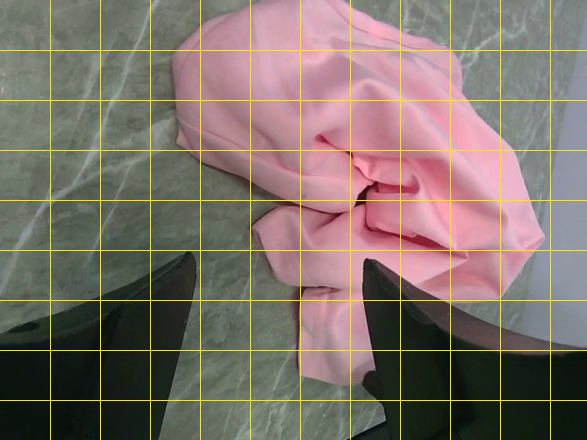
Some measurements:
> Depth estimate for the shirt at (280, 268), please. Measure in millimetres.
252 millimeters from the camera.
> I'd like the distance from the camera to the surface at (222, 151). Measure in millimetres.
Approximately 200 millimeters.
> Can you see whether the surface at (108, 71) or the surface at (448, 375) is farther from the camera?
The surface at (108, 71) is further away.
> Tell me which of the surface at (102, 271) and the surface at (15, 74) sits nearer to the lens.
The surface at (15, 74) is in front.
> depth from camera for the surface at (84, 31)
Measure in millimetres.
Roughly 170 millimeters.
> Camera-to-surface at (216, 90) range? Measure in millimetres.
That's 186 millimeters.
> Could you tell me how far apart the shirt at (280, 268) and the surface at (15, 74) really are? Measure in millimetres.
177 millimeters or so.
